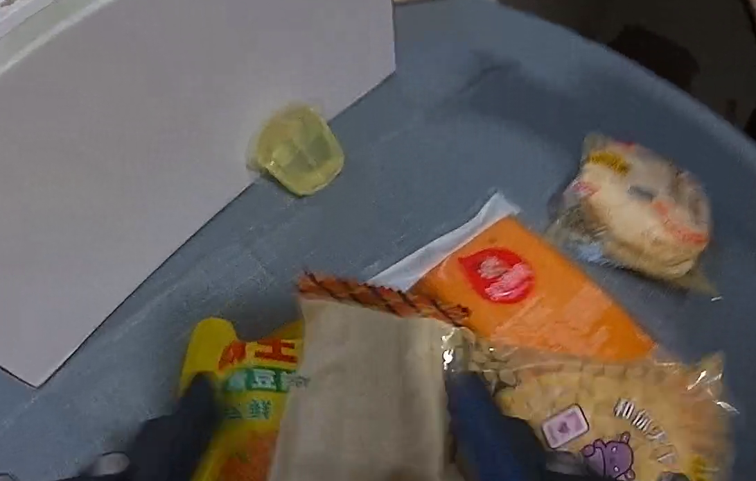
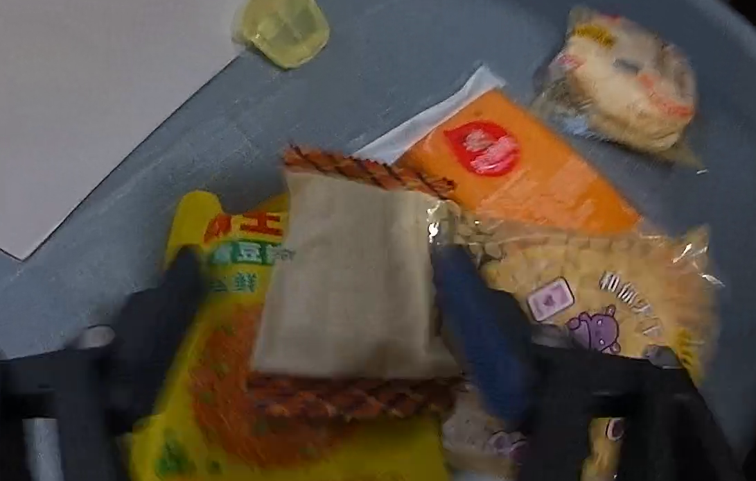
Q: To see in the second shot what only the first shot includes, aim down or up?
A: up
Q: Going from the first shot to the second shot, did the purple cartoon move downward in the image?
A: no
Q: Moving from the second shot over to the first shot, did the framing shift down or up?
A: up
